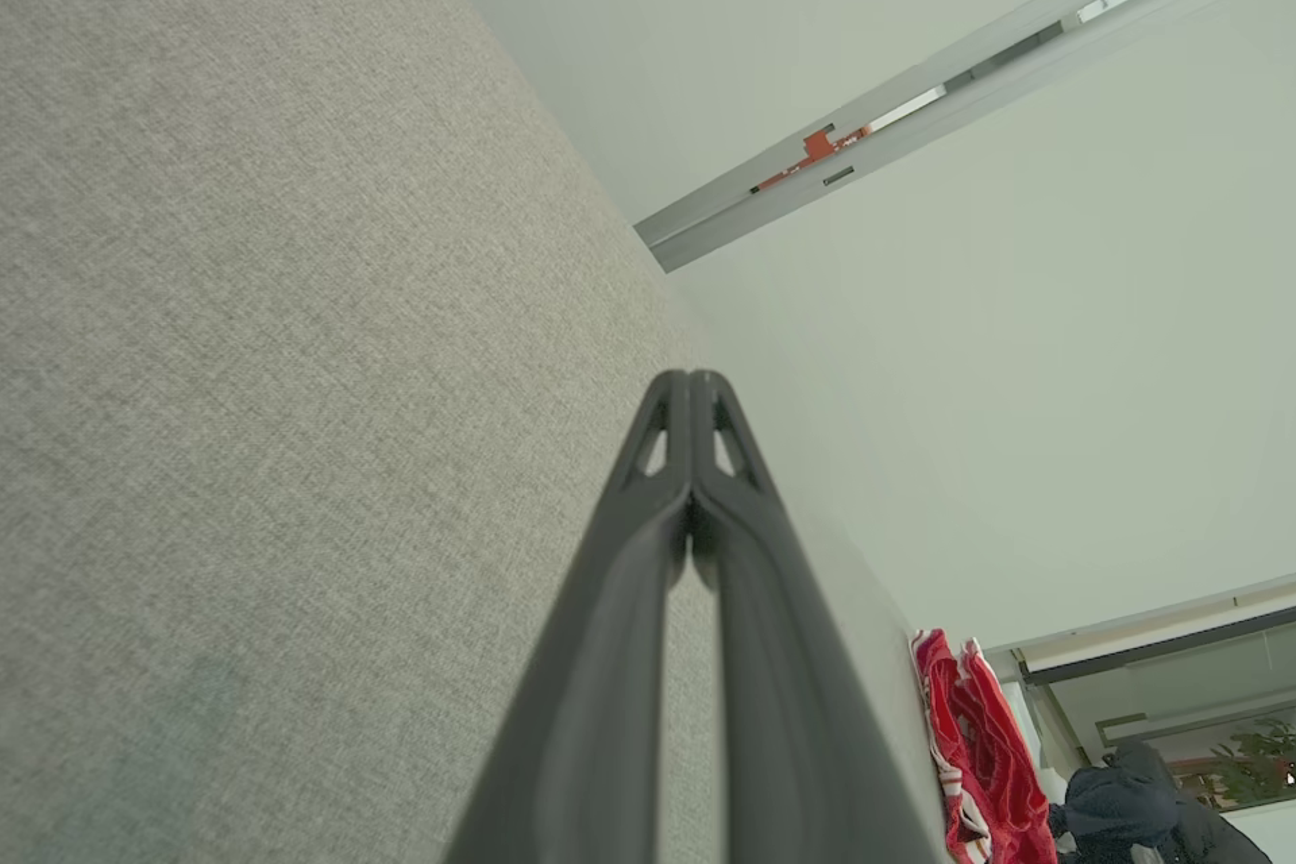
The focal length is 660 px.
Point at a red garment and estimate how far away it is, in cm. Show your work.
Location: (995, 801)
Edge pixels: (934, 756), (1023, 741)
Span in pixels = √((1023 − 934)² + (756 − 741)²) = 90 px
Real span ≈ 7.4 cm
Depth = focal length × real span ÷ span in pixels = 660 × 7.4 ÷ 90 = 54.3 cm
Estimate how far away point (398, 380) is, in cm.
21.8
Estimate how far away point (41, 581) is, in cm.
12.7
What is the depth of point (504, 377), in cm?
26.3
